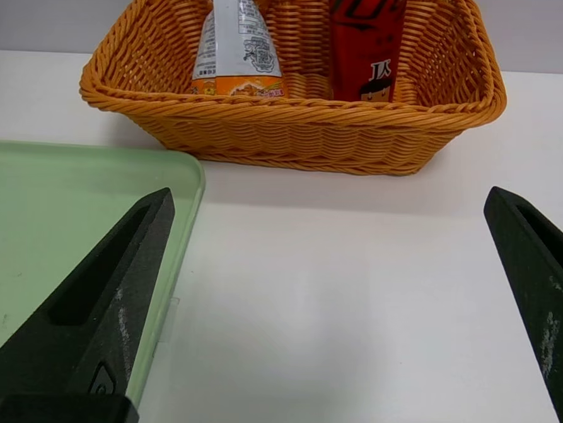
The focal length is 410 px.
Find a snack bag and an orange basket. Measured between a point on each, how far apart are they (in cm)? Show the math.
Snack bag: at (366, 14), depth ≈ 28.1 cm
Orange basket: at (307, 132), depth ≈ 28.8 cm
Gap in the image plane ≈ 9.0 cm
Depth gap = 28.8 − 28.1 = 0.7 cm
Distance = √(gap in the image plane² + depth gap²) = √(9.0² + 0.7²) = 9.0 cm
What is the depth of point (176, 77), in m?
0.392
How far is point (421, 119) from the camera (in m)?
0.252
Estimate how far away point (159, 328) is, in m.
0.261
